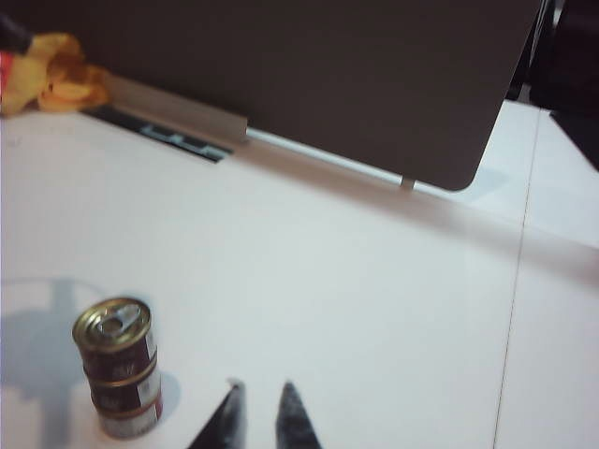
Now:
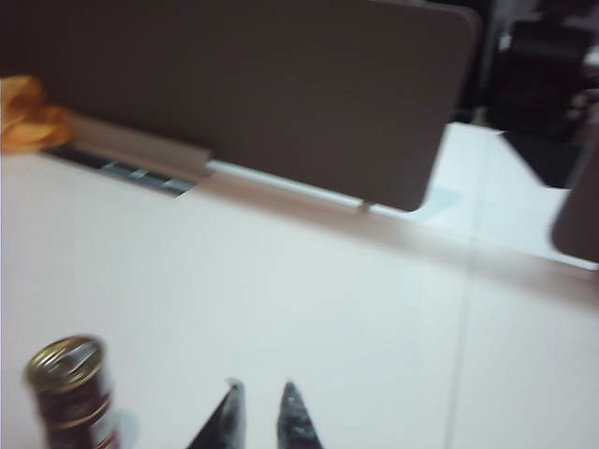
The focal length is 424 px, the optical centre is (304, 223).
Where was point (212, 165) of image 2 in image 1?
[250, 132]
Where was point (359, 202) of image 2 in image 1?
[401, 179]
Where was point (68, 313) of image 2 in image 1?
[109, 274]
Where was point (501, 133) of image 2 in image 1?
[549, 113]
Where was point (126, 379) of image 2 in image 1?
[167, 343]
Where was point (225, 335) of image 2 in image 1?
[264, 305]
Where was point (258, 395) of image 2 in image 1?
[299, 368]
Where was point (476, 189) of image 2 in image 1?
[525, 171]
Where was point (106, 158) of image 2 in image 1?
[144, 121]
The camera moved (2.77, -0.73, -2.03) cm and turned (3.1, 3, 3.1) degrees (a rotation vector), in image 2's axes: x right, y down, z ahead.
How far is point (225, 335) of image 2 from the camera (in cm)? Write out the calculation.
In image 1: (264, 305)
Lens distortion: small
With the camera's turn undone = (264, 305) rotated by (-3.1, -3, -3.1) degrees = (246, 332)
Parallax in x = 246 − 225 = 21 px
Pixels from centre = 246 − 304 = -58 px
Depth = (focal length × move right − pixels from centre × move ahead) / parallax = (424 × 2.77 − (-58) × (-2.03)) / 21 = (1174.48 − 117.74) / 21 = 1056.74 / 21 = 50.3 cm
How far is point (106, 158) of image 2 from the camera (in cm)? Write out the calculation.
In image 1: (144, 121)
Lens distortion: small
With the camera's turn undone = (144, 121) rotated by (-3.1, -3, -3.1) degrees = (115, 152)
Parallax in x = 115 − 106 = 9 px, too small to triangulate
Depth by eye ≈ 88.2 cm
